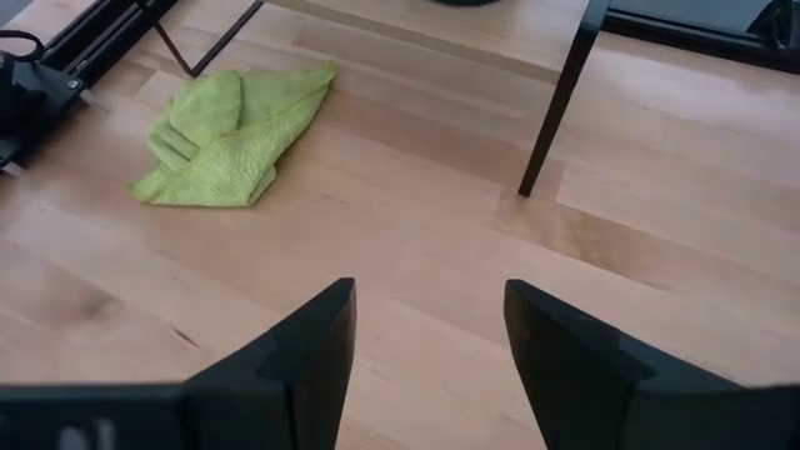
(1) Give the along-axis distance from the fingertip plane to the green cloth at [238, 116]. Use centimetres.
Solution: 33.9 centimetres
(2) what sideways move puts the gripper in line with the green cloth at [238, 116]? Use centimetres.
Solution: 18.1 centimetres left
